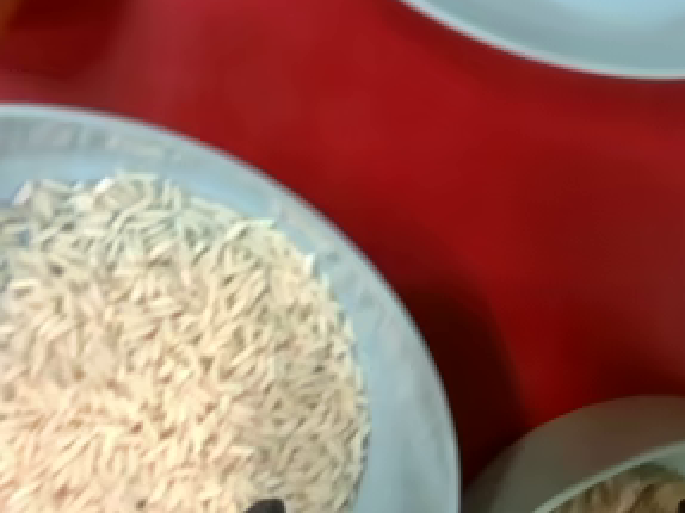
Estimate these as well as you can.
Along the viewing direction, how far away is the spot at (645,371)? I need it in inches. 6.6 in
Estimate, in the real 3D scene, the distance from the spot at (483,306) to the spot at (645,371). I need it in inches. 1.6 in
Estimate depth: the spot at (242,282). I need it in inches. 6.0 in
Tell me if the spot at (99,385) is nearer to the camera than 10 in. Yes
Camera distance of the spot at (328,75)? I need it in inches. 6.1 in
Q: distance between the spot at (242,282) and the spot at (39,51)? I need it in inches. 2.2 in
